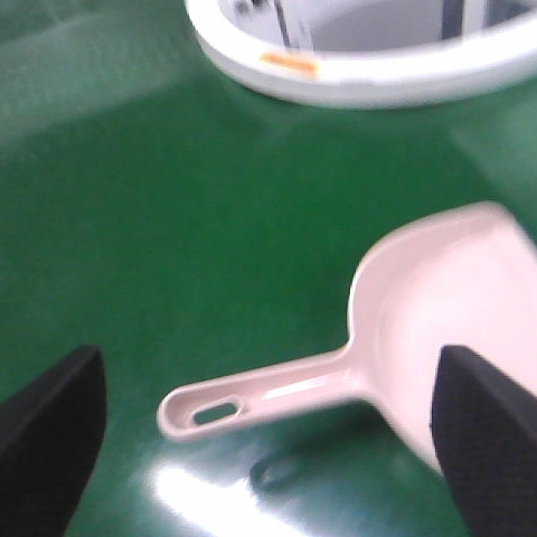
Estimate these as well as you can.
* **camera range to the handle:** 32.9 centimetres
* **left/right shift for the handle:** Left: 1.5 centimetres
